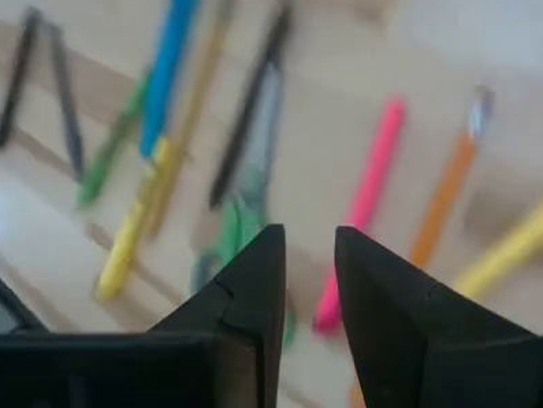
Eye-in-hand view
Question: Could you estimate how far the pens near column 368, row 212 is from the fingertips of the gripper? (Unit: mm) Number only.
Answer: 148

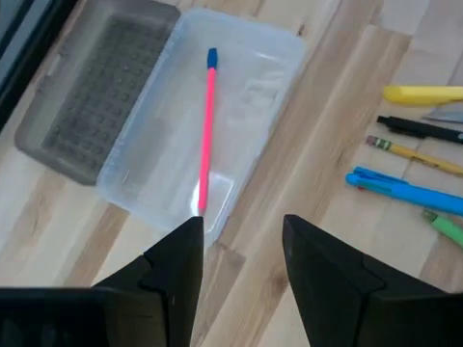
Question: Could you estimate how far the case near column 237, row 106 is from the fingertips of the gripper? (Unit: mm) Number only.
Answer: 235

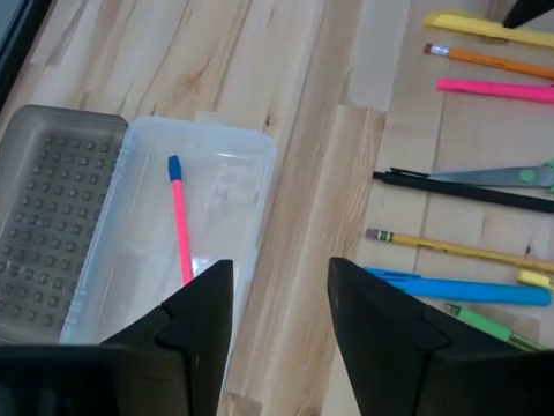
Question: Could you estimate how far the pink pen near column 180, row 220 is from the fingertips of the gripper? (Unit: mm) Number only.
Answer: 228

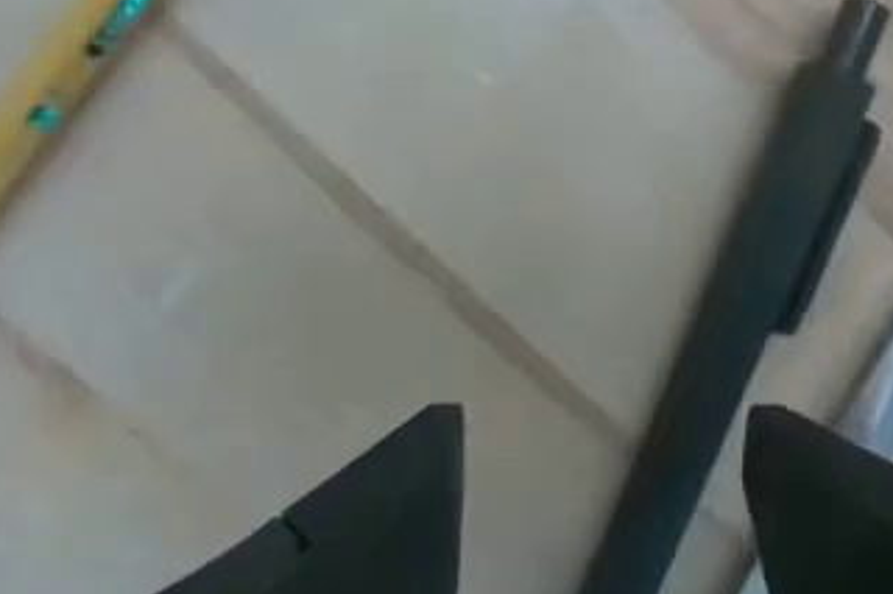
Question: Could you estimate how far the black pen near column 724, row 347 is from the fingertips of the gripper? (Unit: mm) Number only.
Answer: 25

